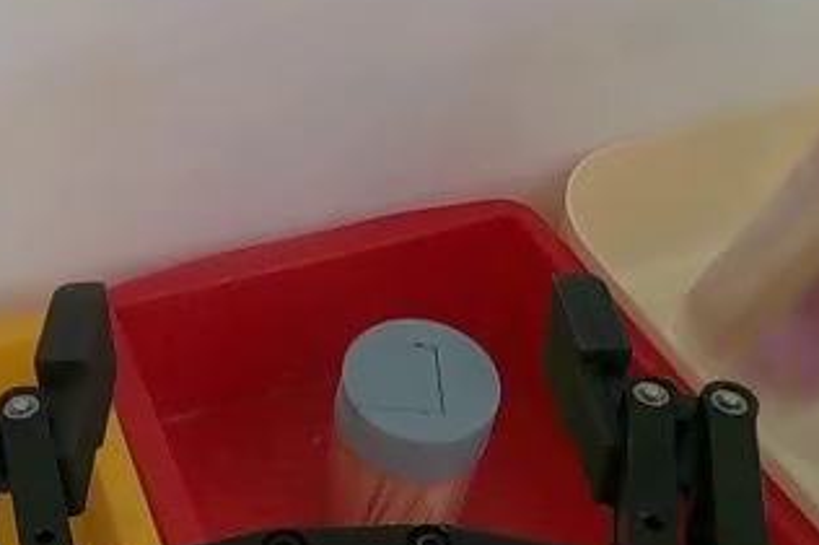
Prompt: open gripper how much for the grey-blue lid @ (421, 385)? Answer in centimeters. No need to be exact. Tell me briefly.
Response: The grey-blue lid @ (421, 385): about 5 cm.

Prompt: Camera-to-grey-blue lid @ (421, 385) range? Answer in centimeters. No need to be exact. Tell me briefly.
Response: About 32 cm from the camera.

